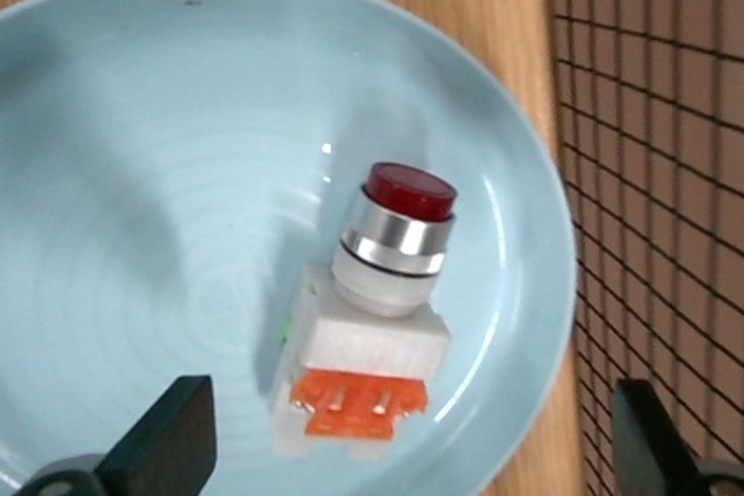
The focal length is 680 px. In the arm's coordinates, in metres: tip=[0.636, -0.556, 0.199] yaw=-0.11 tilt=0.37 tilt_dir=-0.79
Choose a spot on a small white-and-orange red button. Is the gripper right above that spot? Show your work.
Small white-and-orange red button: pixel (370, 321)
Where the gripper would land: (397, 372)
Offset right in the image ≈ -0.006 m
Offset up in the image ≈ 0.016 m
Image right, in the arm's axes = (cos(yaw), sin(yaw)) = (cos(-0.11), sin(-0.11)) = (0.994, -0.110)
Image up, in the arm's axes = (-sin(yaw), cos(yaw)) = (0.110, 0.994)
Move = offset right * image right + offset up * image up = -0.006 * (0.994, -0.110) + 0.016 * (0.110, 0.994) = (-0.004, 0.017) m
Target = tip + move = (0.636, -0.556) + (-0.004, 0.017) = (0.632, -0.539) m
Distance to move = sqrt((-0.004)^2 + 0.017^2) = 0.017 m
Lined up (within 0.02 m)? 0.017 < 0.02, so yes
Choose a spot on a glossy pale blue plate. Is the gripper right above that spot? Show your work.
Glossy pale blue plate: pixel (49, 207)
Where the gripper would land: (397, 372)
Offset right in the image ≈ -0.081 m
Offset up in the image ≈ 0.048 m
Image right, in the arm's axes = (cos(yaw), sin(yaw)) = (cos(-0.11), sin(-0.11)) = (0.994, -0.110)
Image up, in the arm's axes = (-sin(yaw), cos(yaw)) = (0.110, 0.994)
Move = offset right * image right + offset up * image up = -0.081 * (0.994, -0.110) + 0.048 * (0.110, 0.994) = (-0.075, 0.057) m
Target = tip + move = (0.636, -0.556) + (-0.075, 0.057) = (0.561, -0.499) m
Distance to move = sqrt((-0.075)^2 + 0.057^2) = 0.094 m
Lined up (within 0.02 m)? 0.094 >= 0.02, so no
